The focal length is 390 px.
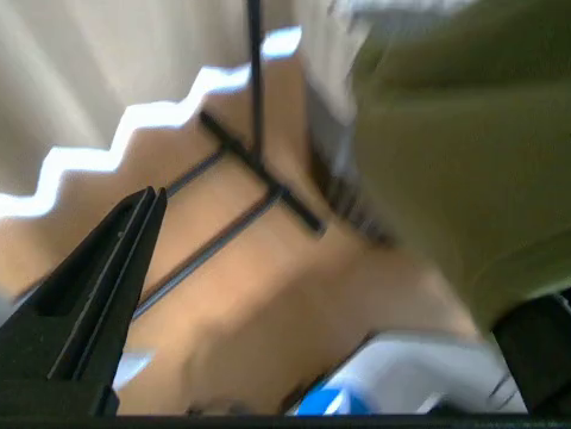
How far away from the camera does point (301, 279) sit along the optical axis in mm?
750

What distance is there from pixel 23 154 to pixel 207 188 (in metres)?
0.329

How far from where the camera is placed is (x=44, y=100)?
584 millimetres

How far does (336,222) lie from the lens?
0.805m

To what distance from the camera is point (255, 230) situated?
2.565ft

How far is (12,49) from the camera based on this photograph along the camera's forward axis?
500mm

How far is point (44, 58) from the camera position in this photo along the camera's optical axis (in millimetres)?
538

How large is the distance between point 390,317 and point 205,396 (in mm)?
365

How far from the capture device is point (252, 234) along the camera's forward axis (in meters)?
0.779

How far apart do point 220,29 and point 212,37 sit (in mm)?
22

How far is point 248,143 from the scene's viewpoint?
33.33 inches

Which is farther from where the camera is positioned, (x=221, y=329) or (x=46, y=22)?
(x=221, y=329)

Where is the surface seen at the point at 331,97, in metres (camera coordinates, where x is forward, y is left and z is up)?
(0.573, -0.068, 0.175)

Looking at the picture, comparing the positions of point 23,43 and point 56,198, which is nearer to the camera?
point 23,43

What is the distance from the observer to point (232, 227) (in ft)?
2.534

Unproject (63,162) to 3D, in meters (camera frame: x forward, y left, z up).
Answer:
(0.703, 0.415, 0.097)

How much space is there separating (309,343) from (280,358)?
0.060 meters

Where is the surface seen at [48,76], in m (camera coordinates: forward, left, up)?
(0.560, 0.356, 0.207)

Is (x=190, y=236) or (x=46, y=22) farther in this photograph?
(x=190, y=236)

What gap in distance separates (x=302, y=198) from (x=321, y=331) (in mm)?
277

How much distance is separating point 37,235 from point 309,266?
52.4 centimetres
